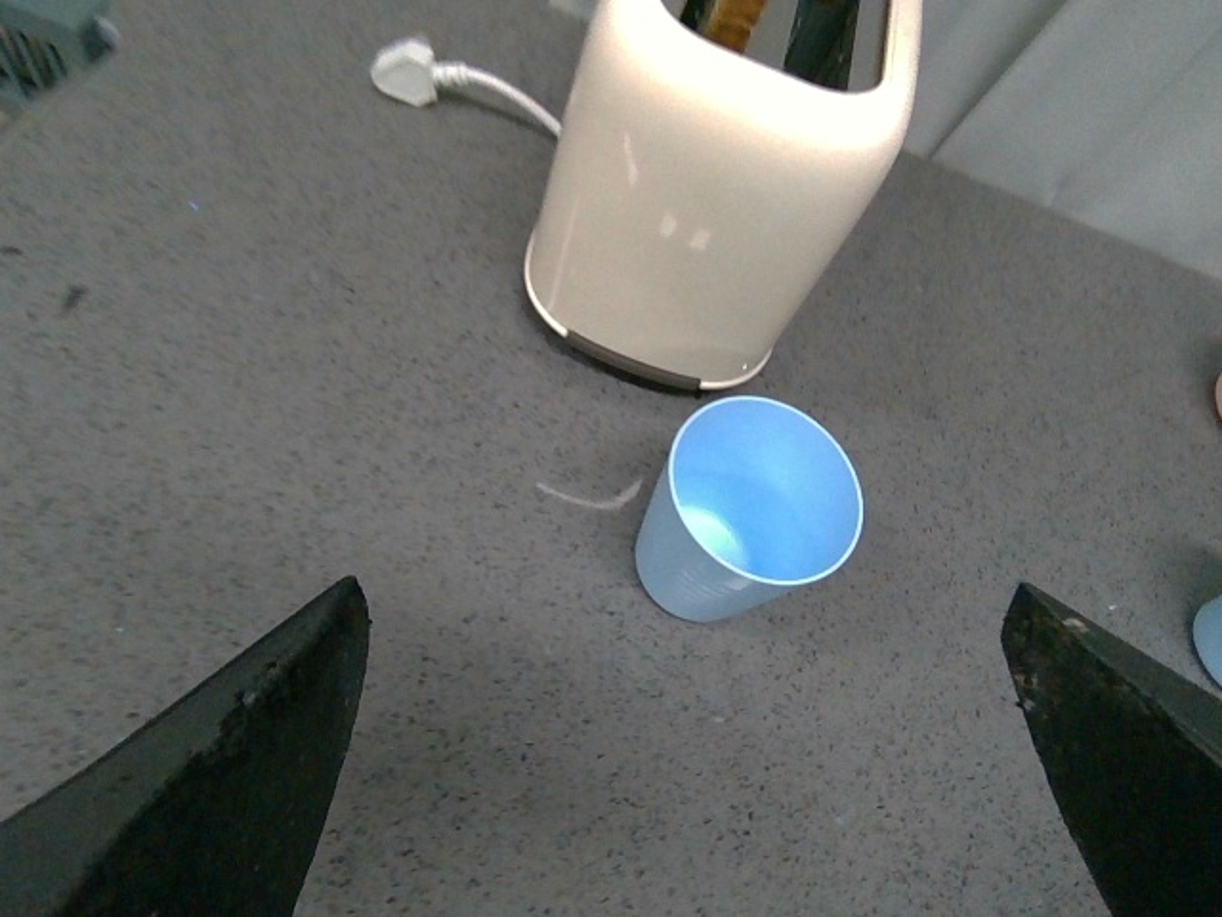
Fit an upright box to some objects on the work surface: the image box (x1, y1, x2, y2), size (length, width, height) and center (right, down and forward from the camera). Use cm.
light blue plastic cup: [636, 397, 863, 623]; [7.8, 7.4, 8.1]; [4.9, 3.0, 31.5] cm

